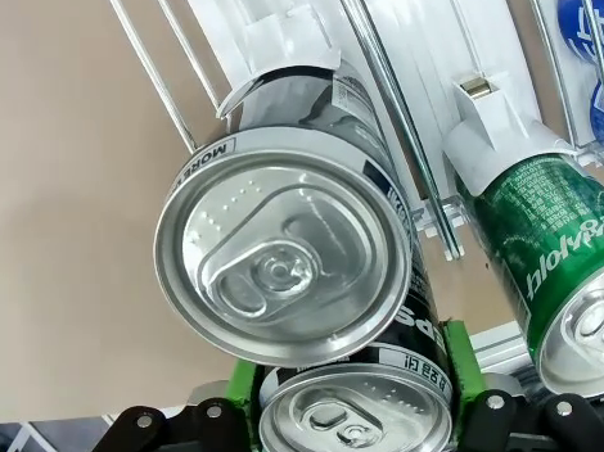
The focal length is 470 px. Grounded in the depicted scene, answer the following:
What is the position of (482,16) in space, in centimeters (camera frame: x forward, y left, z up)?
(18.9, -8.4, 9.6)

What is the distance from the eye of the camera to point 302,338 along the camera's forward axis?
0.10 m

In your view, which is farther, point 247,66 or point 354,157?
point 247,66

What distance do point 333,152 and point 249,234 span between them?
2.3 centimetres

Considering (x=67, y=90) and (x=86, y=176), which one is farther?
(x=86, y=176)

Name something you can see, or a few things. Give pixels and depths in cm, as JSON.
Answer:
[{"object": "black Pepsi can", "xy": [357, 423], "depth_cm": 10.8}]

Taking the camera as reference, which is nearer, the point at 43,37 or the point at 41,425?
the point at 43,37

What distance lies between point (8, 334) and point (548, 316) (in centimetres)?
38.6

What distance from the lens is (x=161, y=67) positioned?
220 mm

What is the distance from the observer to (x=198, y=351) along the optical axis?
12.35 inches

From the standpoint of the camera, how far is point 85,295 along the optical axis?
0.30 metres

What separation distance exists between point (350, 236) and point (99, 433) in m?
2.22

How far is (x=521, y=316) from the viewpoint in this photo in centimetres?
12.5

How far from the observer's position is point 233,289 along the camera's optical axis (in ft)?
0.32

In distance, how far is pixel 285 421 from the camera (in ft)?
0.36

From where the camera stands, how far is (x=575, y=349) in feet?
0.36

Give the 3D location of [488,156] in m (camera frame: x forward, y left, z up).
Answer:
(0.171, -0.073, 0.027)

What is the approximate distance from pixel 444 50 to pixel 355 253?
0.486 ft
